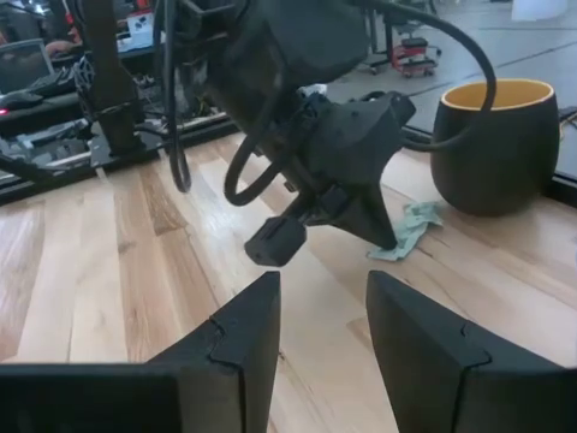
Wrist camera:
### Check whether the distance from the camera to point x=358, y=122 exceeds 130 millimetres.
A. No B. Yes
B.

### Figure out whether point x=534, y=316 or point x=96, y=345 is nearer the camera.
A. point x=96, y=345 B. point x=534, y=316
B.

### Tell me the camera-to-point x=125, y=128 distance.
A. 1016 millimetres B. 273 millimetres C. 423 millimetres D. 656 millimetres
D.

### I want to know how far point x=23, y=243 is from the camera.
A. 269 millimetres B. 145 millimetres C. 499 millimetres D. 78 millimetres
C.

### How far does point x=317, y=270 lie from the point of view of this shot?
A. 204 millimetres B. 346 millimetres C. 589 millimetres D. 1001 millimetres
B.

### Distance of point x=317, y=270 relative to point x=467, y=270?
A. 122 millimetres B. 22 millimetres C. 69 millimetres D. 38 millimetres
A.

